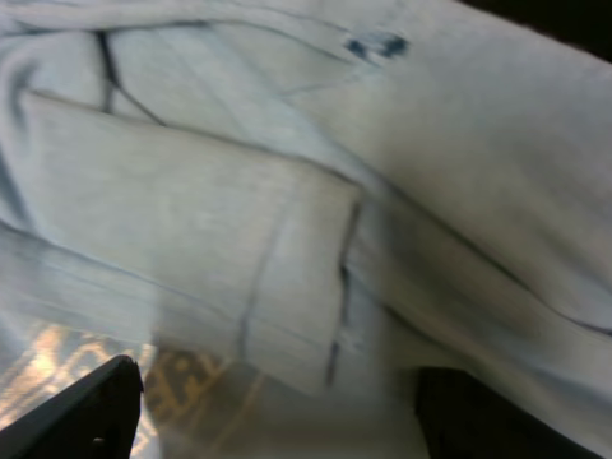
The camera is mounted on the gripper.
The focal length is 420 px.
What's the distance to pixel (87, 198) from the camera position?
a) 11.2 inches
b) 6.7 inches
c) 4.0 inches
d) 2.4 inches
c) 4.0 inches
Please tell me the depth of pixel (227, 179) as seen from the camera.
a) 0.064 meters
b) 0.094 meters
b) 0.094 meters
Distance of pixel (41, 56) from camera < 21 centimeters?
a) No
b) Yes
b) Yes
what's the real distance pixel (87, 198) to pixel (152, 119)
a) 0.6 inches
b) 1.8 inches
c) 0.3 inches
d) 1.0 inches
d) 1.0 inches
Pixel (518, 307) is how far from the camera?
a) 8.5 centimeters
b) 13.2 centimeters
a) 8.5 centimeters
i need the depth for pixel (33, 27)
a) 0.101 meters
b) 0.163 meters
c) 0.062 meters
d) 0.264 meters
a) 0.101 meters
